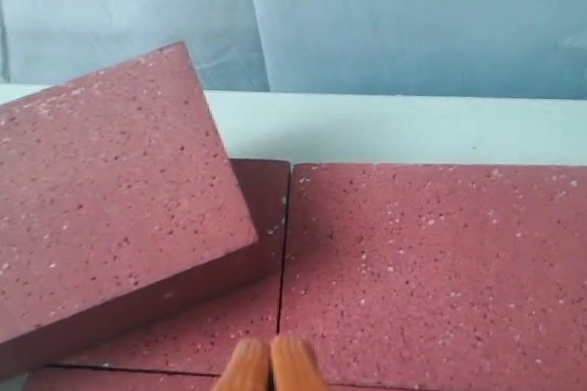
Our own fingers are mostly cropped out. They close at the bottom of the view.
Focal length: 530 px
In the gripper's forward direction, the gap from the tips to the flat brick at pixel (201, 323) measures 13.5 cm.
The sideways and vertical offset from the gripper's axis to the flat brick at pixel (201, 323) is 3.5 cm to the left and 6.3 cm down.
